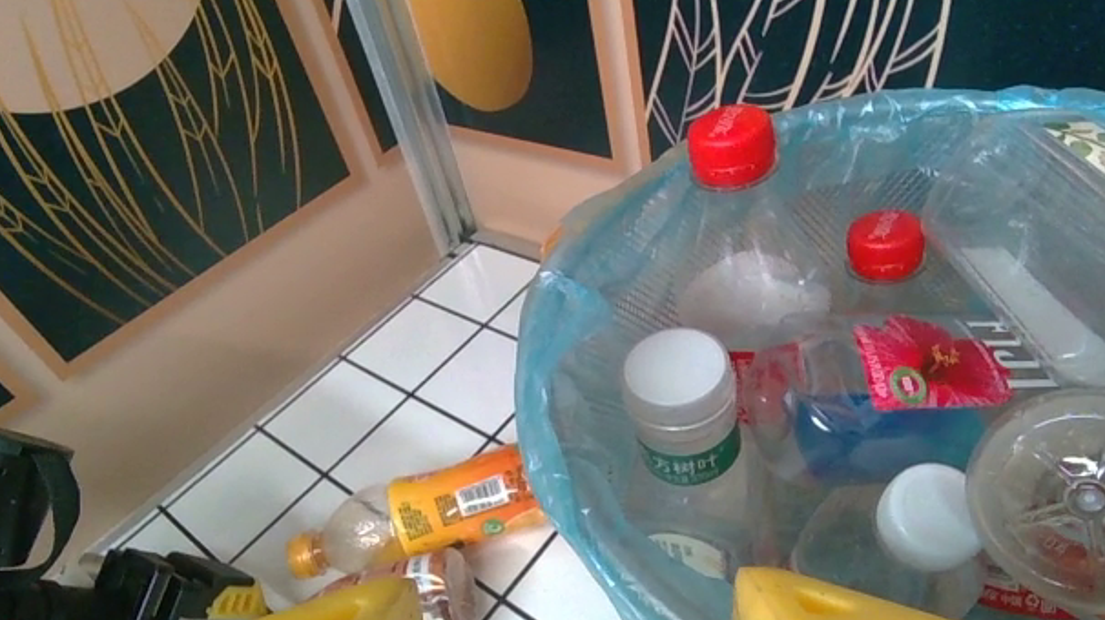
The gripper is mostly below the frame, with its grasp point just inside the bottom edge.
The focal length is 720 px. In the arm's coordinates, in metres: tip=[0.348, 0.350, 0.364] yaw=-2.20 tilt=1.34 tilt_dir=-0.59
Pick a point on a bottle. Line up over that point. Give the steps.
Bottle: pixel (478, 500)
Going straight down, the gripper lands: below the image
Offset right in the image ≈ -0.109 m
Offset up in the image ≈ 0.251 m
Image right, in the arm's axes = (cos(yaw), sin(yaw)) = (cos(-2.20), sin(-2.20)) = (-0.589, -0.808)
Image up, in the arm's axes = (-sin(yaw), cos(yaw)) = (0.808, -0.589)
Move = offset right · image right + offset up · image up = -0.109 · (-0.589, -0.808) + 0.251 · (0.808, -0.589) = (0.267, -0.060) m
New position = tip + move = (0.348, 0.350) + (0.267, -0.060) = (0.615, 0.290) m
Length of the move = √(0.267² + (-0.060)²) = 0.274 m
Lined up to begin with (within 0.02 m)? 0.274 ≥ 0.02, so no
